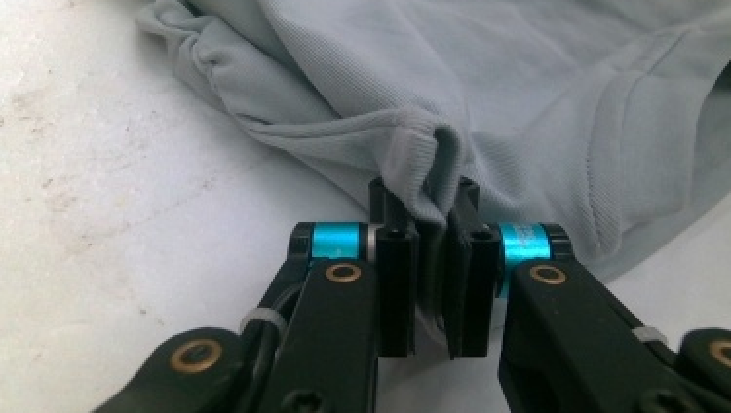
what depth is the white table cover at pixel (88, 166) at
Answer in a sentence.
The white table cover at pixel (88, 166) appears at a camera distance of 13.1 cm.
How much more distant from the viewpoint is the grey shirt at pixel (515, 78) than point (538, 337)? Answer in a sentence.
Along the depth axis, the grey shirt at pixel (515, 78) lies beyond point (538, 337) by 8.8 cm.
Ranking point (659, 267) and point (562, 330) by distance from the camera, which comes out farther? Answer in a sentence.
In terms of distance to the camera, between point (659, 267) and point (562, 330) the larger belongs to point (659, 267).
Which of point (318, 230) or point (279, 53) is the shorter distance from the camera? Answer in a sentence.
Checking point (318, 230) against point (279, 53), the one with less depth is point (318, 230).
I need to know if point (43, 4) is closer than 9.1 cm to the camera. True or false?
false
What's the z-distance of point (431, 75) from the camera? Answer in a sentence.
In this image, the depth of point (431, 75) is roughly 12.4 cm.
